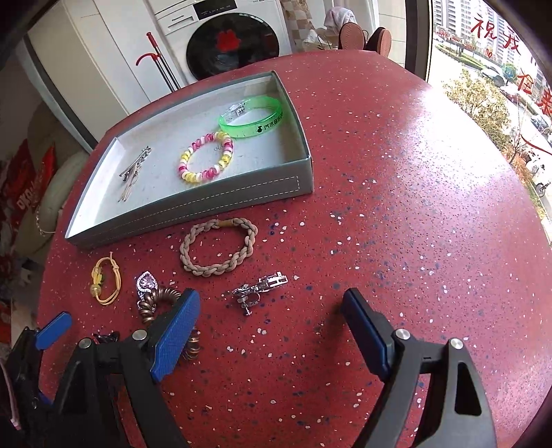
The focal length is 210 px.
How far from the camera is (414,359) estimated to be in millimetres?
52

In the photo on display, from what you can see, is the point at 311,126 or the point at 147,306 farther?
the point at 311,126

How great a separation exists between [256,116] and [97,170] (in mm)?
253

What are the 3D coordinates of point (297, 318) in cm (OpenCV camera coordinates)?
(1.7, 5.1, 12.1)

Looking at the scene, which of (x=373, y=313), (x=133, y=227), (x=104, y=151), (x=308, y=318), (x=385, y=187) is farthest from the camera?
(x=104, y=151)

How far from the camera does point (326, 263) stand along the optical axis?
134 mm

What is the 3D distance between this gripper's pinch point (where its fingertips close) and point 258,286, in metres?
0.012

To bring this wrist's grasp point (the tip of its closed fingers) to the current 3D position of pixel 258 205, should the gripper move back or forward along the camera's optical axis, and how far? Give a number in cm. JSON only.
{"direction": "forward", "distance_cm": 3.7}

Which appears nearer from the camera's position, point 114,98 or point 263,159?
point 263,159

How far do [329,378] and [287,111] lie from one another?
0.760 feet

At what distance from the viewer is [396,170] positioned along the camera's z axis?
0.506ft

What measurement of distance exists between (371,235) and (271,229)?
0.236ft

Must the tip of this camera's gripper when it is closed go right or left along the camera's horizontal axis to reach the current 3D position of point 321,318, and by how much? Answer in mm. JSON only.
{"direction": "right", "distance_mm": 30}

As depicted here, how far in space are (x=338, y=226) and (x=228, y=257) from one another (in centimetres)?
8.1

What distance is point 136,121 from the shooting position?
1.205ft

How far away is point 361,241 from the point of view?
135 mm

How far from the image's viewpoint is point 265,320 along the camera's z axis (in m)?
0.125

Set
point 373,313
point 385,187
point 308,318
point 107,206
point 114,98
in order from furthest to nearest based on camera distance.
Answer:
point 114,98 > point 107,206 > point 385,187 > point 308,318 > point 373,313

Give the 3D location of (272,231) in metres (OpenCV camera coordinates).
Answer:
(0.002, -0.003, 0.153)

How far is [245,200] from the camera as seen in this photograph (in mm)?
159

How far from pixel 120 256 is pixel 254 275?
14.7 cm

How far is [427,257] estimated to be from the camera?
0.384 ft

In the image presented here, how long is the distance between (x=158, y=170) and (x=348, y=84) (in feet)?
0.951

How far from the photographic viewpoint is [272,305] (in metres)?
0.128

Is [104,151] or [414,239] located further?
[104,151]

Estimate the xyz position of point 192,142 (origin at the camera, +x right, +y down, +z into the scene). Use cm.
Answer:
(-9.4, -11.3, 22.9)

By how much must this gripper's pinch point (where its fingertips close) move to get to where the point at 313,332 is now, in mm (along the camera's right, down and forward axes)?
(25, 21, -14)
